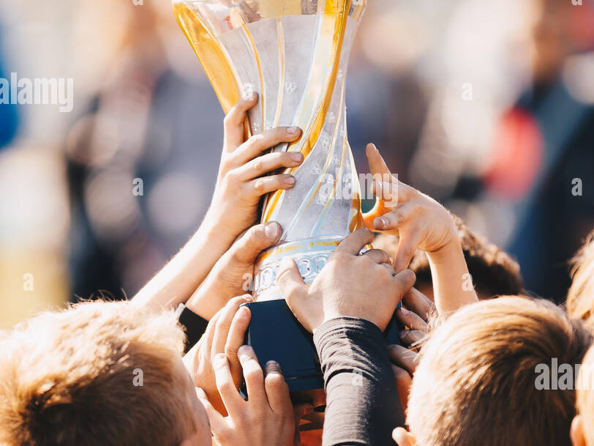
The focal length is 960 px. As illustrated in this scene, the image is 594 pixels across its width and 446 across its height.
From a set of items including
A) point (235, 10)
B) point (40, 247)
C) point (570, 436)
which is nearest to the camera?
point (570, 436)

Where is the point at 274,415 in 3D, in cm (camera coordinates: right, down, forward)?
(-3, 29, 144)

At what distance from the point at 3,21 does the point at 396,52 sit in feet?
4.52

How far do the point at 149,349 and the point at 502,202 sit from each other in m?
1.43

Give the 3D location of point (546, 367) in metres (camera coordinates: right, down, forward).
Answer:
(0.33, 0.19, 1.24)

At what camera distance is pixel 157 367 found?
129 cm

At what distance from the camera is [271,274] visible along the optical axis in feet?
5.10

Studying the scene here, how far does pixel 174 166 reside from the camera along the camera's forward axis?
276 cm

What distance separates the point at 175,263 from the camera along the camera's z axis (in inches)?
68.6

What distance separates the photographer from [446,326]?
1.32 metres

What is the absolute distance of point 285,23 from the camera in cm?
159

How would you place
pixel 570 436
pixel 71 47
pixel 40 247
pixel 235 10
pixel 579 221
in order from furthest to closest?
pixel 71 47, pixel 40 247, pixel 579 221, pixel 235 10, pixel 570 436

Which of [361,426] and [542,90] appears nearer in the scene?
[361,426]

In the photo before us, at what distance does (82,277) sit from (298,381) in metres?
1.48

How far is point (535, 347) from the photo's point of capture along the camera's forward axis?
126 centimetres

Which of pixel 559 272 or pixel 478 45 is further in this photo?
pixel 478 45

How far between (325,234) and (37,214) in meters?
2.05

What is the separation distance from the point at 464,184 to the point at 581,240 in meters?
0.37

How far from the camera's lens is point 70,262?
9.32 feet

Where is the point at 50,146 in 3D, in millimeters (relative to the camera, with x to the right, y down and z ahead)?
(-815, -253, 3240)

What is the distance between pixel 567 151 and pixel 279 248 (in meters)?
1.14

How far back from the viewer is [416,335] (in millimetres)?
1505

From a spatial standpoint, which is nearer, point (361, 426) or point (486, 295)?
point (361, 426)
